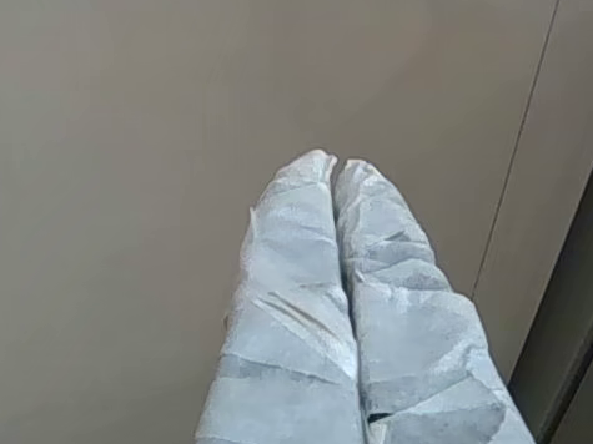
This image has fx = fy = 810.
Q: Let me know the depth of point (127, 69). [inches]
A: 13.3 inches
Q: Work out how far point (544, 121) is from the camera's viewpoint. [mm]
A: 482 millimeters
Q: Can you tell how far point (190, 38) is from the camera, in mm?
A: 340 millimeters
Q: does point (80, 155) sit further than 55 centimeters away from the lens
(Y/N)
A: N
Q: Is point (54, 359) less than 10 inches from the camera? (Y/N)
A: N
